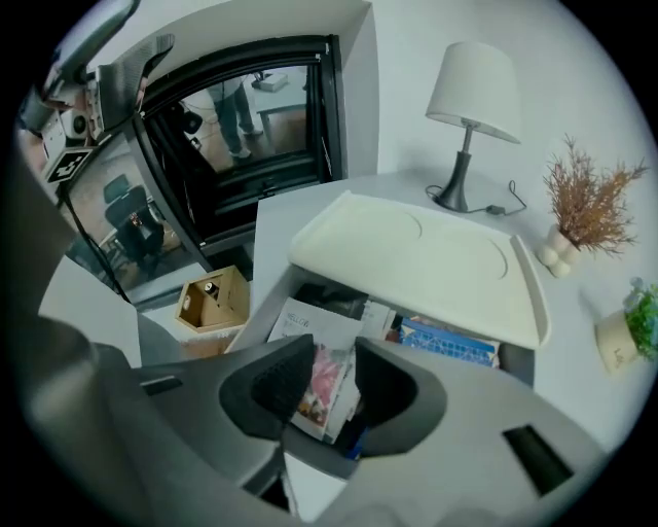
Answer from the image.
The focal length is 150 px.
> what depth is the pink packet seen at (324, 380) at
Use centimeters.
9.8 cm
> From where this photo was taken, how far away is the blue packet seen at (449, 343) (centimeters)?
9.7 cm
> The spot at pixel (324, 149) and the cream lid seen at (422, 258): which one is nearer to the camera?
the cream lid seen at (422, 258)
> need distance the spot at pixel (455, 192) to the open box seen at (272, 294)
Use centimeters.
42.3 cm
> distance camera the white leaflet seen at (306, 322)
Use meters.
0.129 m
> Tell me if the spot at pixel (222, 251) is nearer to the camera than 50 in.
yep
